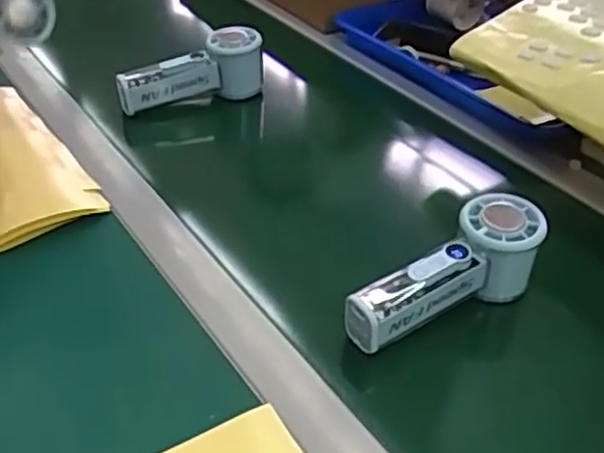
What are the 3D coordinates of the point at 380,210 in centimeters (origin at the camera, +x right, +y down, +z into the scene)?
(19.5, -4.0, 173.2)

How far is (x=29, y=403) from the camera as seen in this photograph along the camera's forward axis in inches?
22.35

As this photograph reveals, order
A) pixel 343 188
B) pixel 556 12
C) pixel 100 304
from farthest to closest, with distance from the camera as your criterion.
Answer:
pixel 343 188, pixel 556 12, pixel 100 304

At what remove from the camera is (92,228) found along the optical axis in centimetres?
55.3

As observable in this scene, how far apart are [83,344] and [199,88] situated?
287 mm

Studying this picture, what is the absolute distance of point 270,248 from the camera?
6.052 feet

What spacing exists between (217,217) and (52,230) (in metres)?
1.277

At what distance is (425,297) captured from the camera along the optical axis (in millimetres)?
460

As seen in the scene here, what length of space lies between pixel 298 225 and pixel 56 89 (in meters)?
1.114

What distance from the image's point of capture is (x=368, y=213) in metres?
1.733

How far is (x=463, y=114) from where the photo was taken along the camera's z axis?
72.0 centimetres

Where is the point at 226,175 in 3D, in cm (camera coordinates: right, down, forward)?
(-18.9, -12.8, 175.0)

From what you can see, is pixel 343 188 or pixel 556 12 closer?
pixel 556 12

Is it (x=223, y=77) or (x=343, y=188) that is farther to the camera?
(x=343, y=188)

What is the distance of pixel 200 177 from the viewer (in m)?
1.756

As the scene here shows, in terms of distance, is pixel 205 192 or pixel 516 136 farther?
pixel 205 192

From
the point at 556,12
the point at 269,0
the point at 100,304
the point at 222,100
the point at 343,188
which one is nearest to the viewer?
the point at 100,304

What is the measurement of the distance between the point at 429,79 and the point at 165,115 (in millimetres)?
285

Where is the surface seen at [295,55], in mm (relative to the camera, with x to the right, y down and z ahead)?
(-9, -240, 981)

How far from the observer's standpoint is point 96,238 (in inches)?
21.85

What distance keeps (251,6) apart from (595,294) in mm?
595

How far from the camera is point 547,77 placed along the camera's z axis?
57.8cm

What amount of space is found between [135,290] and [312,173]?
1.164 m
